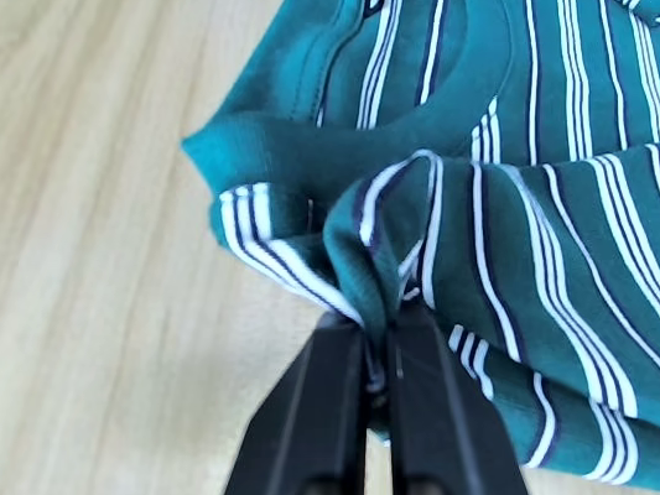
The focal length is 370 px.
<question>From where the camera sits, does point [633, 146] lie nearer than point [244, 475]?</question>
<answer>No.</answer>
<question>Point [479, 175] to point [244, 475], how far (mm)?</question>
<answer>116 mm.</answer>
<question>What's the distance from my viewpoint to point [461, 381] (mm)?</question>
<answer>61 mm.</answer>
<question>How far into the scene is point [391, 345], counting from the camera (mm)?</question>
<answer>69 mm.</answer>
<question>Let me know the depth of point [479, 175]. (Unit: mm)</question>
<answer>131 mm.</answer>
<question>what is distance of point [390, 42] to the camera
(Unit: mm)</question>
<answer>156 mm.</answer>
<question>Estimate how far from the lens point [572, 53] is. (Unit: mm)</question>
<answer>175 mm.</answer>
